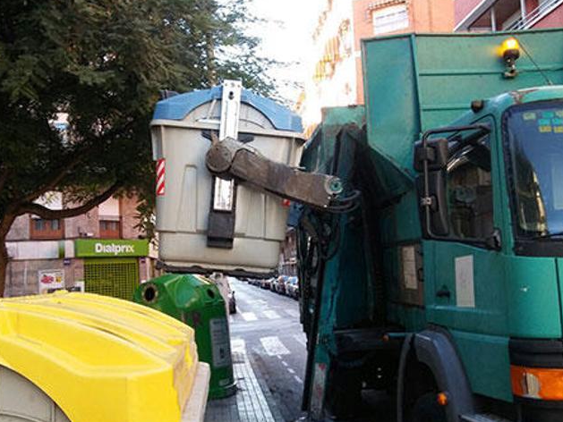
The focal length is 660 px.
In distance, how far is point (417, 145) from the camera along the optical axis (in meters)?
3.94

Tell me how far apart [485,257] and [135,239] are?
998 inches

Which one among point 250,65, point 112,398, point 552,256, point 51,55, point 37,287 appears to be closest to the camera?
point 112,398

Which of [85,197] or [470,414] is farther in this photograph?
[85,197]

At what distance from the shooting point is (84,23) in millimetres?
7692

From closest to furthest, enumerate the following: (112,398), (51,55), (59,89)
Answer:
(112,398)
(51,55)
(59,89)

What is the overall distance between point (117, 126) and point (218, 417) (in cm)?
452

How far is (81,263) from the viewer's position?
2660 cm

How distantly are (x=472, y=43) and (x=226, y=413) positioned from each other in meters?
5.30

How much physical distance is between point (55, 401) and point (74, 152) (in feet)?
29.2

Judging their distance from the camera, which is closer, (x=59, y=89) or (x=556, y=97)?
(x=556, y=97)

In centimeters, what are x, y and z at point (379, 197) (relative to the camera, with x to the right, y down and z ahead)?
(85, -12, 576)

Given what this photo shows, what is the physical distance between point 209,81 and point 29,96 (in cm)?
270

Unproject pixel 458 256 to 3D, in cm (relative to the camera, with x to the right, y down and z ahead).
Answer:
(107, 27, 403)

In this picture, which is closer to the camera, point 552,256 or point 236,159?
point 552,256

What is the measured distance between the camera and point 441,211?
12.9 feet

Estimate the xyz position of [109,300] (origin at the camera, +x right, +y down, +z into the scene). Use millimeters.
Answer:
(-980, 513, 3768)

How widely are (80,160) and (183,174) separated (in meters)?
5.95

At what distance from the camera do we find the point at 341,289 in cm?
614

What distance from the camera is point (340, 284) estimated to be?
615 cm

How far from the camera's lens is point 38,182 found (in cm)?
1074

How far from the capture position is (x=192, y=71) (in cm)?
883

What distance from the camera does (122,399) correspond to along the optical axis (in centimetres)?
213
